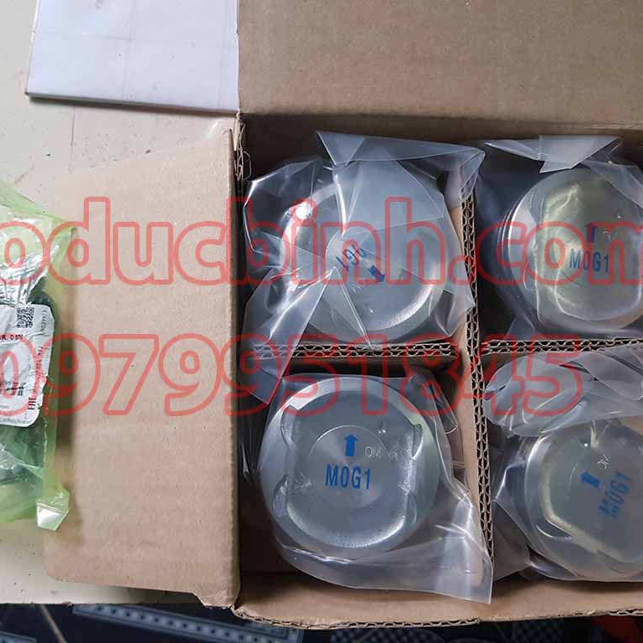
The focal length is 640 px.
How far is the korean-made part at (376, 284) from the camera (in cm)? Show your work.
Opposite edges: (481, 151), (250, 393)
Physical size: about 16.4 cm
Size in pixels = sqrt((481 - 250)^2 + (393 - 151)^2) = 335 px
Depth = focal length * physical size / size in pixels = 640 * 16.4 / 335 = 31.3 cm
